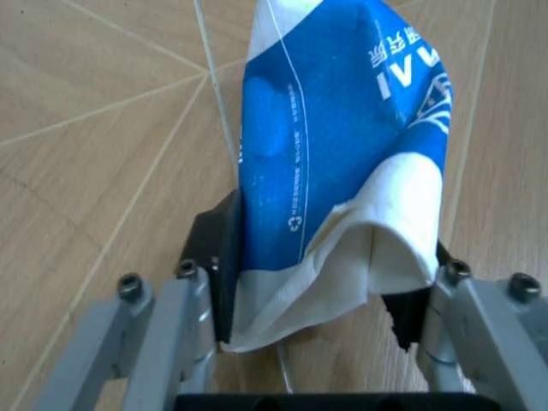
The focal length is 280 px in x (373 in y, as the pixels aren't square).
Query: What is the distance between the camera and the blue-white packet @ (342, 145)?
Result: I'd say 11.8 cm.
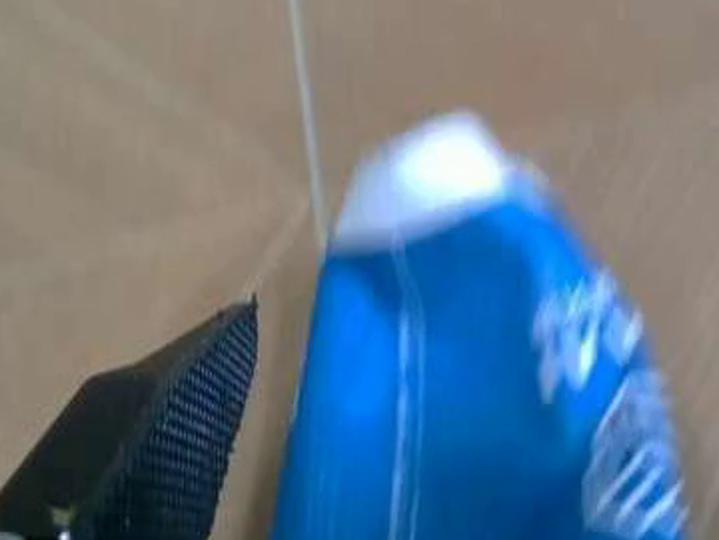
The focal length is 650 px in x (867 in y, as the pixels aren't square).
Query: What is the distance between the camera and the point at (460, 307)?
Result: I'd say 15.0 cm.
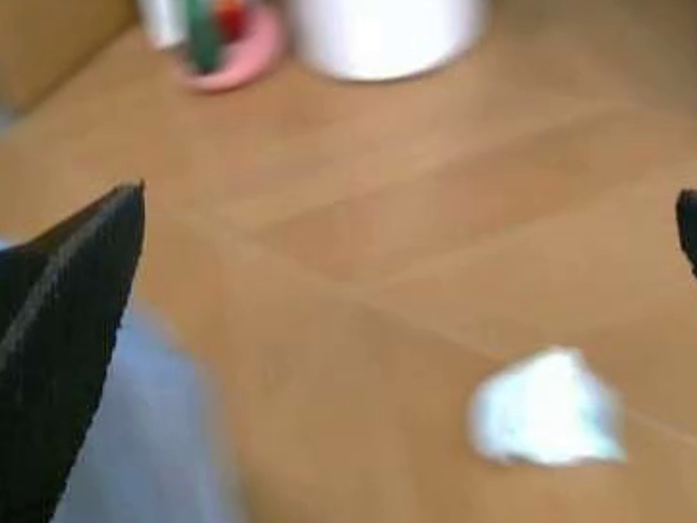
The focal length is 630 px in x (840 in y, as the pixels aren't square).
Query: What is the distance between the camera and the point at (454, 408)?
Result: I'd say 66.0 cm.
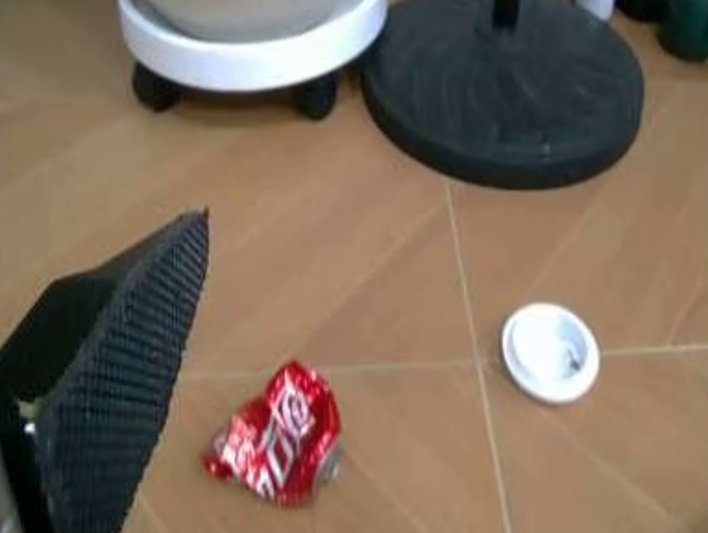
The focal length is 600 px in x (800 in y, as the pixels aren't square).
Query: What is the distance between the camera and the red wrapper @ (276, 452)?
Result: I'd say 50.4 cm.
